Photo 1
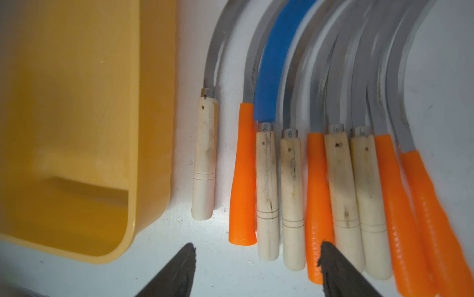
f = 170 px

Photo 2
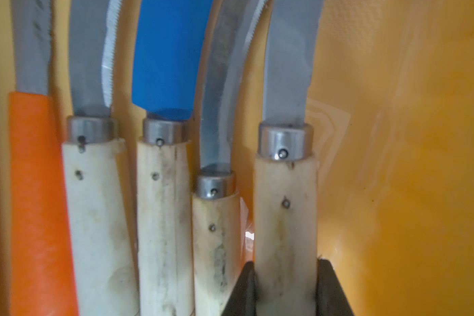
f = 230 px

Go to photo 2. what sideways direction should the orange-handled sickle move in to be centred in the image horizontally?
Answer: Right
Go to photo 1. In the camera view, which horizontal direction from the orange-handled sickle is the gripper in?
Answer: Left
